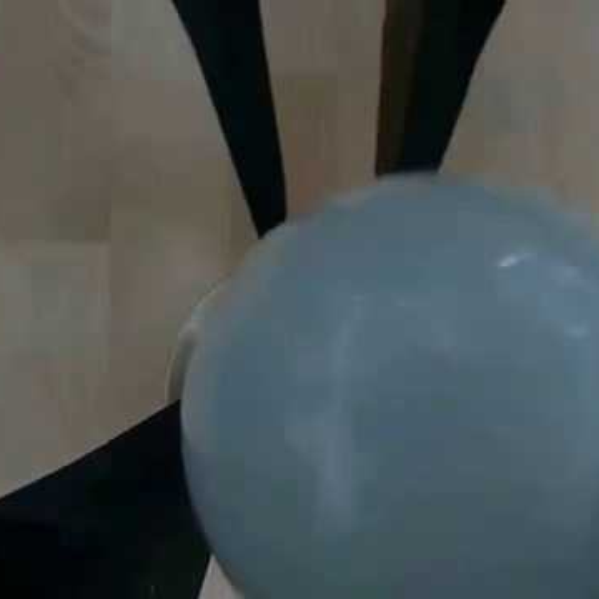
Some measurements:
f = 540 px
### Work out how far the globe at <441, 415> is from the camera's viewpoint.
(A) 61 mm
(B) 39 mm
(A)

